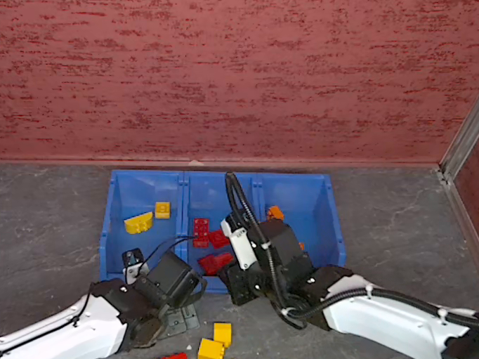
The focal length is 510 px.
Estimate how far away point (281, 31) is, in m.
0.984
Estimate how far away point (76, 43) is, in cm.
101.4
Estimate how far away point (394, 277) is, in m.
1.050
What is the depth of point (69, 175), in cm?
122.0
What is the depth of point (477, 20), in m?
0.981
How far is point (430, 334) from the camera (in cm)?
51.7
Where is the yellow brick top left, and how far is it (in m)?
(133, 225), 1.095 m
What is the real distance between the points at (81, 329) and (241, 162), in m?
0.800
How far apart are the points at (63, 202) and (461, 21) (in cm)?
90.2
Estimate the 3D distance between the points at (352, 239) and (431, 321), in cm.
58.6
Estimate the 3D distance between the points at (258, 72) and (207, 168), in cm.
28.8
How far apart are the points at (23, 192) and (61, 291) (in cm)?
30.2
